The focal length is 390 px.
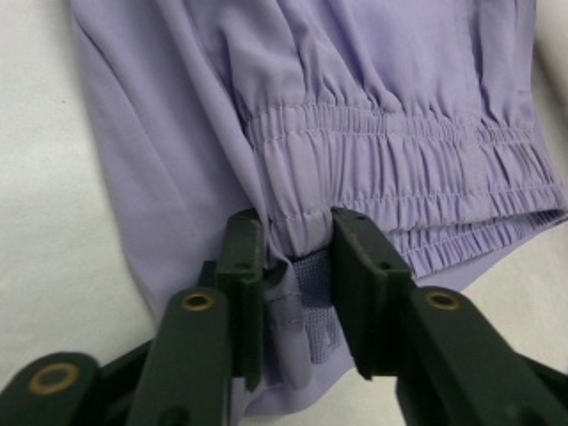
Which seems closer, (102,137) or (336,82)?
(102,137)

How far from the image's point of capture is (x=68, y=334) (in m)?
0.085

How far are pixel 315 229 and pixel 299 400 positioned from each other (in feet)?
0.138

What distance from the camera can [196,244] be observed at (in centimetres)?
9.0

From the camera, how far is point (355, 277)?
0.273 ft

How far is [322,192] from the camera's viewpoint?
106 mm

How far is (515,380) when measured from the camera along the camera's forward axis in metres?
0.053

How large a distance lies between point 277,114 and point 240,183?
0.022 meters

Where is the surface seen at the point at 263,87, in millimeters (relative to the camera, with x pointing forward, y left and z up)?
(105, 6, 34)

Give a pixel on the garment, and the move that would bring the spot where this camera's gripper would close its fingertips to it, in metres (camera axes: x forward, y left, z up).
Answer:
(384, 151), offset (0.026, -0.032, 0.029)

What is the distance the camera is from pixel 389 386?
129 millimetres

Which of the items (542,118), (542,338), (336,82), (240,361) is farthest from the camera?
(542,118)

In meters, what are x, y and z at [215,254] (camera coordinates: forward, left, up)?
(0.092, 0.016, -0.010)

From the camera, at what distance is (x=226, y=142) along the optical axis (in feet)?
0.317

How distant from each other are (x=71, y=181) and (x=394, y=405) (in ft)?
0.396

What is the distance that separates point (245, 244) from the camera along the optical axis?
0.083 m

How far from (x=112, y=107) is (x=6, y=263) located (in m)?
0.042
